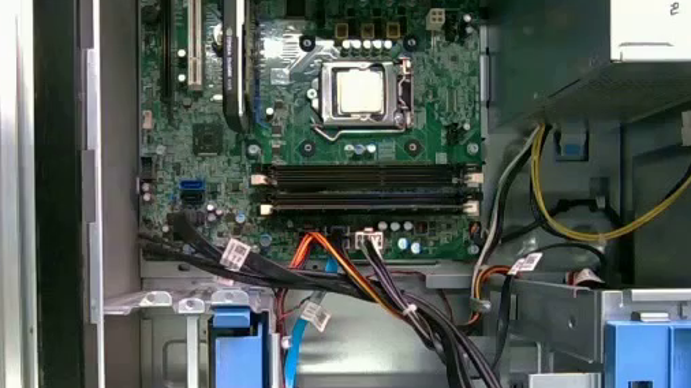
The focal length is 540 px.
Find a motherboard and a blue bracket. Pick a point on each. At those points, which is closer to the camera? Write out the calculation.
Motherboard: at (312, 52), depth: about 38.3 cm
Blue bracket: at (660, 364), depth: about 23.4 cm
Comparison: 23.4 < 38.3
Answer: blue bracket
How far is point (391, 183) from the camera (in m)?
0.381
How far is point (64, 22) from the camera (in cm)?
22.8
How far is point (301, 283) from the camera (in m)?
0.328
